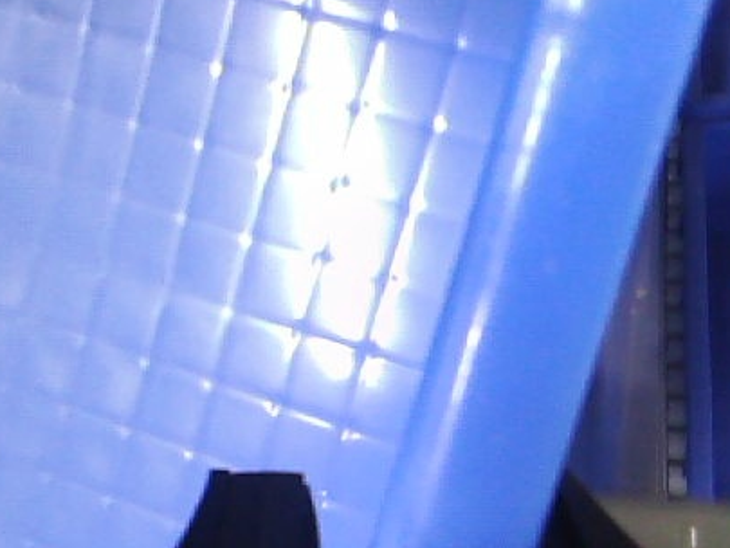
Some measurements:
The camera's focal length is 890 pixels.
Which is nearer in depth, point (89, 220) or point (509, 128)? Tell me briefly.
Point (509, 128), it seems.
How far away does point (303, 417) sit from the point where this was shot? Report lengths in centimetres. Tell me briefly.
Maybe 26.1 cm.
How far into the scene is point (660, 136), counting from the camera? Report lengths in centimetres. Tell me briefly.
About 7.8 cm from the camera.
